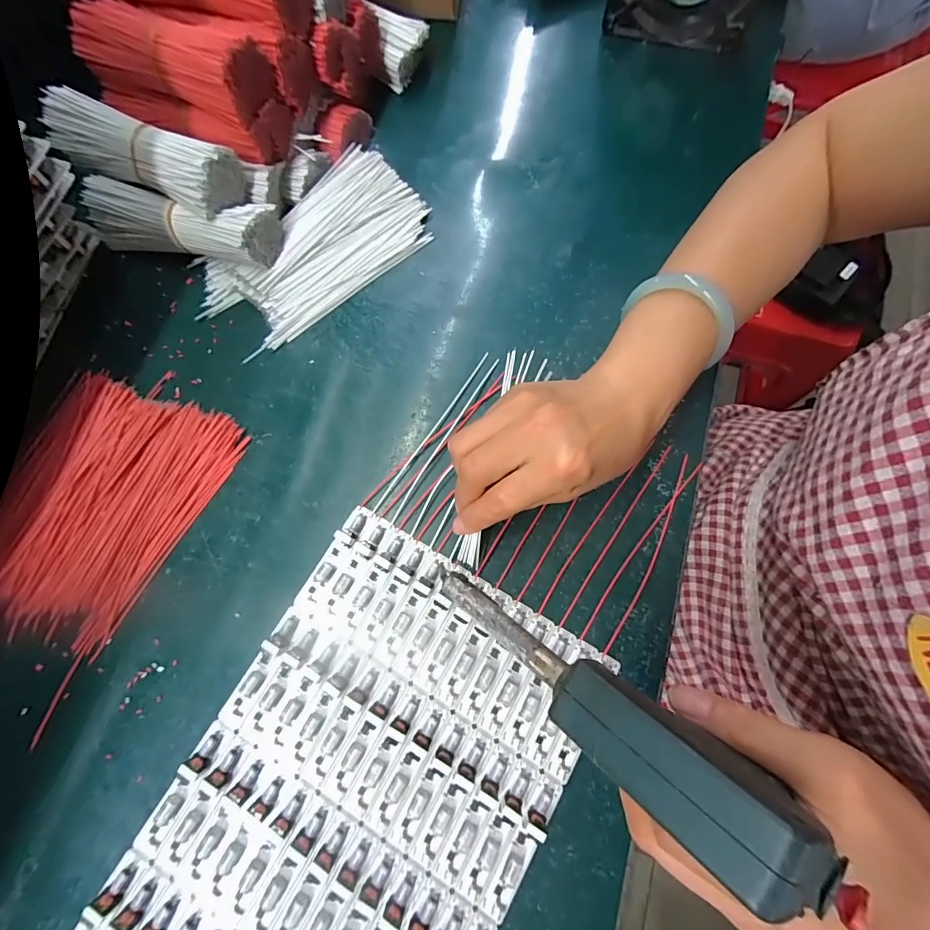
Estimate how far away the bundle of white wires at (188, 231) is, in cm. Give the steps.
Edges: (81, 205), (283, 240)
Actual size ≈ 15.2 cm
Apparent size = √((283 - 81)² + (240 - 205)²) = 205 px
Focal length ≈ 430 px
Distance = focal length × actual size / apparent size = 430 × 15.2 / 205 = 31.9 cm
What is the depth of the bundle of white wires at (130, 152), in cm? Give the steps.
Edges: (42, 115), (246, 195)
Actual size ≈ 15.8 cm
Apparent size = √((246 - 42)² + (195 - 115)²) = 219 px
Distance = focal length × actual size / apparent size = 430 × 15.8 / 219 = 31.0 cm
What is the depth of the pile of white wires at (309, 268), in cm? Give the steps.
Edges: (198, 318), (390, 166)
Actual size ≈ 18.9 cm
Apparent size = √((390 - 198)² + (318 - 166)²) = 245 px
Distance = focal length × actual size / apparent size = 430 × 18.9 / 245 = 33.2 cm
